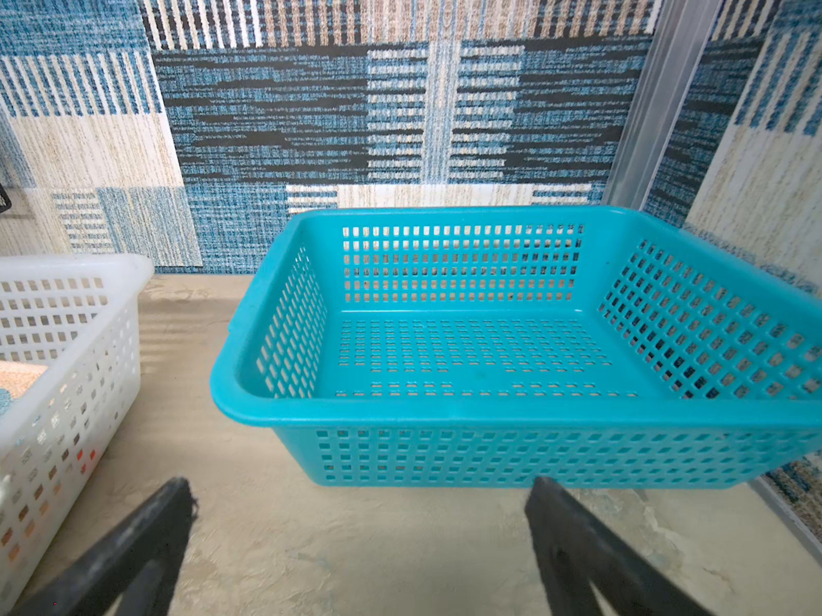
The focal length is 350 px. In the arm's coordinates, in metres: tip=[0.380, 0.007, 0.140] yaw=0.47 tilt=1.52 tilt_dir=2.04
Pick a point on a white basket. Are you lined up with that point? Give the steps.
White basket: at (49, 309)
Spot straight below the gripper: below the image
Gap right in the image ≈ -0.258 m
Gap up in the image ≈ 0.195 m
Image right, in the arm's axes = (cos(yaw), sin(yaw)) = (cos(0.47), sin(0.47)) = (0.892, 0.453)
Image up, in the arm's axes = (-sin(yaw), cos(yaw)) = (-0.453, 0.892)
Move = gap right * image right + gap up * image up = -0.258 * (0.892, 0.453) + 0.195 * (-0.453, 0.892) = (-0.318, 0.057) m
Target = tip + move = (0.380, 0.007) + (-0.318, 0.057) = (0.062, 0.064) m
Distance to move = sqrt((-0.318)^2 + 0.057^2) = 0.323 m
Lined up (within 0.02 m)? 0.323 >= 0.02, so no
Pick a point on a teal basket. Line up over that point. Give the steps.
Teal basket: at (453, 345)
Spot straight below the gripper: below the image
Gap right in the image ≈ 0.093 m
Gap up in the image ≈ 0.221 m
Image right, in the arm's axes = (cos(yaw), sin(yaw)) = (cos(0.47), sin(0.47)) = (0.892, 0.453)
Image up, in the arm's axes = (-sin(yaw), cos(yaw)) = (-0.453, 0.892)
Move = gap right * image right + gap up * image up = 0.093 * (0.892, 0.453) + 0.221 * (-0.453, 0.892) = (-0.017, 0.239) m
Target = tip + move = (0.380, 0.007) + (-0.017, 0.239) = (0.363, 0.246) m
Distance to move = sqrt((-0.017)^2 + 0.239^2) = 0.240 m
Lined up already (within 0.02 m)? 0.240 >= 0.02, so no
